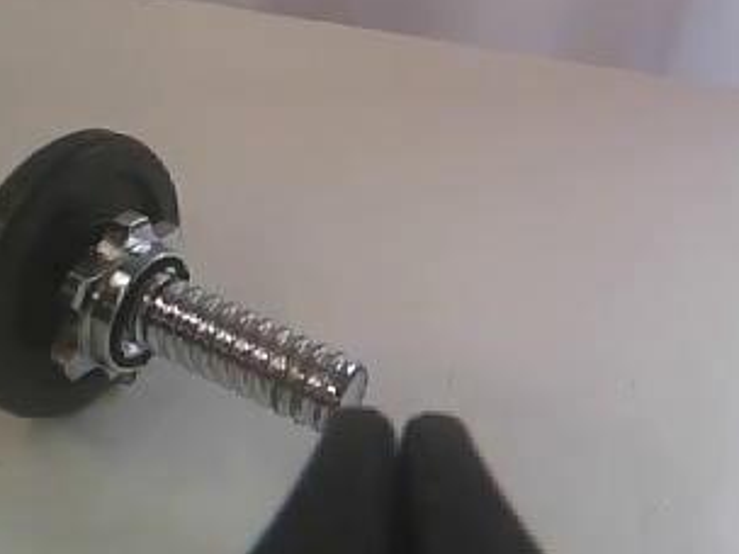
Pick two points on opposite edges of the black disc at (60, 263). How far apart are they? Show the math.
True size ≈ 9.1 cm
Edges: (0, 407), (114, 134)
Apparent size = √((114 - 0)² + (407 - 134)²) = 296 px
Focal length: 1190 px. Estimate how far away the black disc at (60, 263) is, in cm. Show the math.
Depth = focal length × true size / apparent size = 1190 × 9.1 / 296 = 36.6 cm
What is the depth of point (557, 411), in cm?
42.7
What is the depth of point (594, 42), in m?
0.79
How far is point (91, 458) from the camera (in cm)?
37.4
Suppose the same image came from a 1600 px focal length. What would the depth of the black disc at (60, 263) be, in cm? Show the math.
Depth = focal length × true size / apparent size = 1600 × 9.1 / 296 = 49.2 cm
